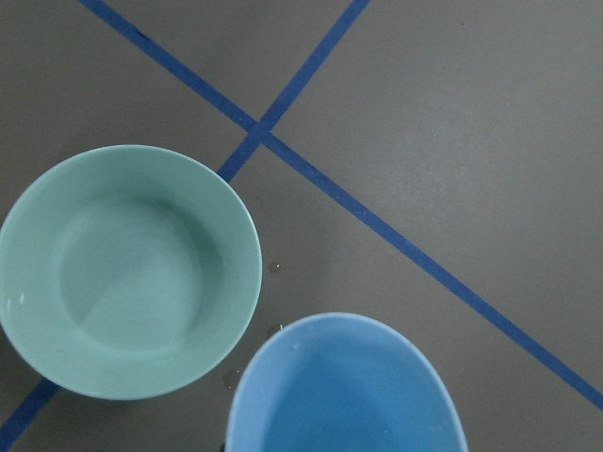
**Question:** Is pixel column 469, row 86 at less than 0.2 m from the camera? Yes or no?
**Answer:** no

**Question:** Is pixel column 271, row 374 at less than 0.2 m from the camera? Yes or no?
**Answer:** yes

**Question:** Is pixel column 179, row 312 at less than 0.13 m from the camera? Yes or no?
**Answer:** no

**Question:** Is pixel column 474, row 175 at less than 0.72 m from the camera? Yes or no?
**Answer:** yes

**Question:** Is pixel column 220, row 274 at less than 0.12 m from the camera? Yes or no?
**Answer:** no

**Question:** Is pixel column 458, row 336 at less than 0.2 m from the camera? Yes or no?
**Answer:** no

